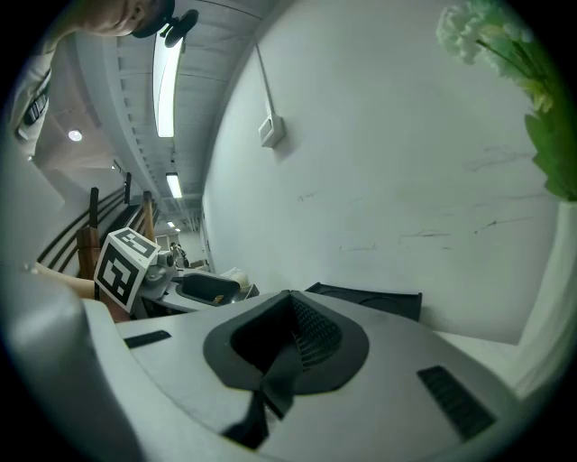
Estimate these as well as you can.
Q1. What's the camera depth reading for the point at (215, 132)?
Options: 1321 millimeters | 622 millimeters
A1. 1321 millimeters

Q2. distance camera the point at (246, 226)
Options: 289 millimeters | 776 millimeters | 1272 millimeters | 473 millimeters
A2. 776 millimeters

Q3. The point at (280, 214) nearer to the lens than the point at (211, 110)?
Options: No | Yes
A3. Yes

